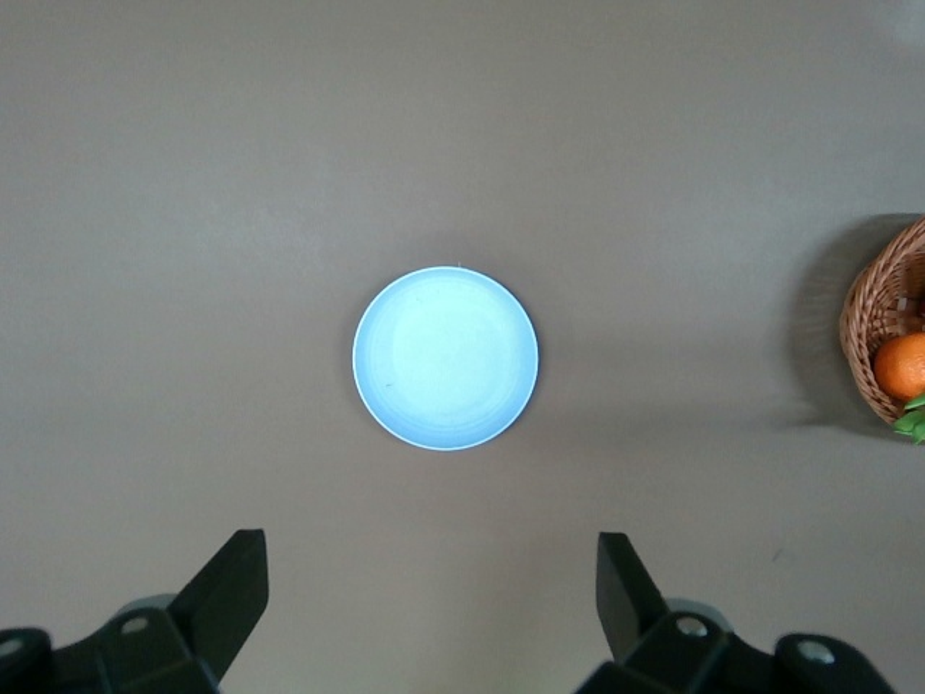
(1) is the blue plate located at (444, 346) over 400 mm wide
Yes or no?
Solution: No
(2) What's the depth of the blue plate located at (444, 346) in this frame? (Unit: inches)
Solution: 24.2 in
